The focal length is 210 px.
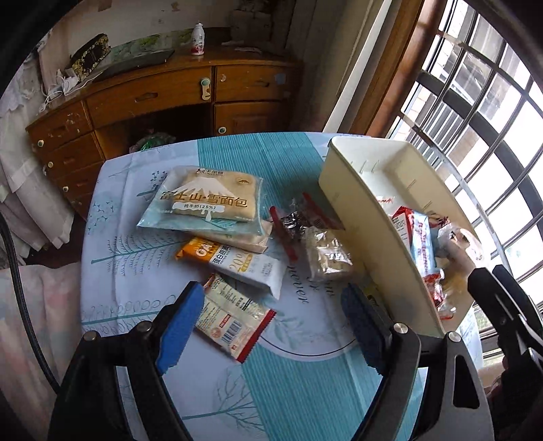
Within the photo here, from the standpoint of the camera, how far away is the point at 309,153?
38.8 cm

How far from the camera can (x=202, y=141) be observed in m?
0.358

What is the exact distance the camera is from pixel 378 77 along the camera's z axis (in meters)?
0.492

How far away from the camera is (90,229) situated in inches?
9.19

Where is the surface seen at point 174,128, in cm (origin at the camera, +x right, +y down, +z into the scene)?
(-54.9, -58.4, 100.4)

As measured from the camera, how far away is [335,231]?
10.00 inches

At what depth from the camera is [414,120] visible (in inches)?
20.72

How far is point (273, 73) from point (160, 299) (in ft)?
2.590

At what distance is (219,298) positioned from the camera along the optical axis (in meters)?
0.211

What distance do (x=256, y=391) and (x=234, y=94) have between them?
0.840 meters

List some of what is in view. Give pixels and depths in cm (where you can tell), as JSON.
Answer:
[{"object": "red-edged pack", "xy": [234, 315], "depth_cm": 20.5}, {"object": "bread bag", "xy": [204, 204], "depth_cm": 23.0}, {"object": "patterned table", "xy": [272, 390], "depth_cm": 17.9}, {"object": "oat bar", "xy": [238, 265], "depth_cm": 22.5}, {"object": "clear-wrapped cake", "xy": [328, 254]}]

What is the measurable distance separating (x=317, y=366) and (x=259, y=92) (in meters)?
0.838

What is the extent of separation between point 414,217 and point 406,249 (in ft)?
0.302

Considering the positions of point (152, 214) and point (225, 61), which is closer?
point (152, 214)

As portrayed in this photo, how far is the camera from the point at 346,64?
0.446 m

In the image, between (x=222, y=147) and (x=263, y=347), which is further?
(x=222, y=147)

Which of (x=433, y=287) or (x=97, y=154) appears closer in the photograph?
(x=433, y=287)

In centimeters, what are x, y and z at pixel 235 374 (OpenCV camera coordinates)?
(-3.7, 15.4, 18.3)
